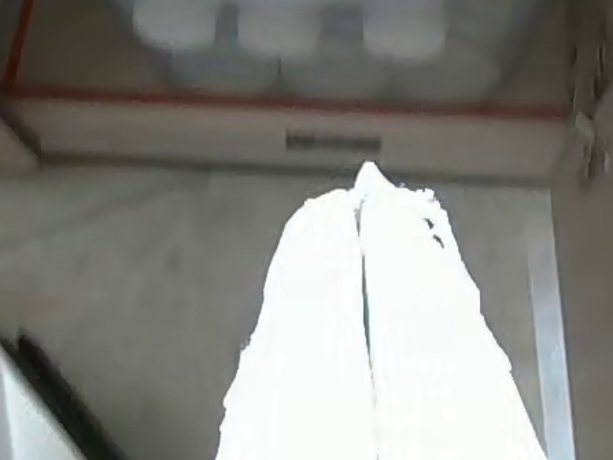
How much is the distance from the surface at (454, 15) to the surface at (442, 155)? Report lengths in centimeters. 14.8
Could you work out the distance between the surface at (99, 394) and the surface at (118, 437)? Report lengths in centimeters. 3.8
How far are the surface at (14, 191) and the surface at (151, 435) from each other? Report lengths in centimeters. 24.1
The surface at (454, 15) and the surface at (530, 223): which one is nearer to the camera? surface at (454, 15)
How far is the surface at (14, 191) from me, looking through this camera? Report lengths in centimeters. 75.2
